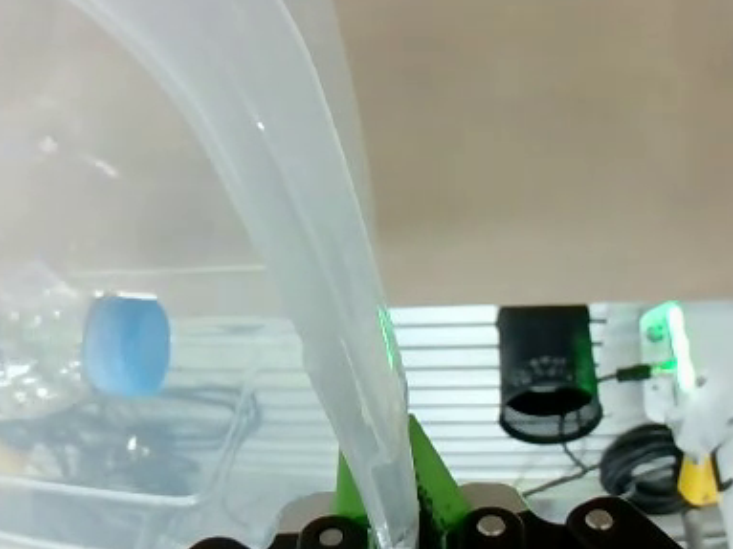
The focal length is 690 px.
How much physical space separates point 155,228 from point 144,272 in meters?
0.04

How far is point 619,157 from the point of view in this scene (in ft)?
0.94

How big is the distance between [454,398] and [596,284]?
33.9 cm

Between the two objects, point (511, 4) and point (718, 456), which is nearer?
point (511, 4)

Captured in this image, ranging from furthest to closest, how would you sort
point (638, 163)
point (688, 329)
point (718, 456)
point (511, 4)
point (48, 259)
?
point (688, 329)
point (718, 456)
point (48, 259)
point (638, 163)
point (511, 4)

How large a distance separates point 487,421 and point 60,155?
507mm

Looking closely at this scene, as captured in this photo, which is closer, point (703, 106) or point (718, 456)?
point (703, 106)

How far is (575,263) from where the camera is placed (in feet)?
1.09

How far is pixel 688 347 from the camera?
48.4 cm

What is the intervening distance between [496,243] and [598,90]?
0.306ft

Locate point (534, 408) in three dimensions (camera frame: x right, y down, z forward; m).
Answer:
(0.131, 0.103, 0.521)

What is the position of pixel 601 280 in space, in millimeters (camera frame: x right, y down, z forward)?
(119, 2, 339)

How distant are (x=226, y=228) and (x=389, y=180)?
0.08 meters

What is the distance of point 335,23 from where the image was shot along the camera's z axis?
0.834 feet

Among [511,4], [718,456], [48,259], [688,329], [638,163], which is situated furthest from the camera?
[688,329]

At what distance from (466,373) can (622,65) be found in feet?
1.36

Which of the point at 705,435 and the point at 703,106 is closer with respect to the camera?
the point at 703,106

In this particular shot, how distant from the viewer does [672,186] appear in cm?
29.5

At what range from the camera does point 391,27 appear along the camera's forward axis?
0.26 metres

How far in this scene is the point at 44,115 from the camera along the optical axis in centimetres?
28.7

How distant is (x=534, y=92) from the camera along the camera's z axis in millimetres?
271

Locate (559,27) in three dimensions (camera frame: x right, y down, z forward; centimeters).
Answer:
(7.4, -9.5, 25.0)

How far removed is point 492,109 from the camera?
0.916 ft
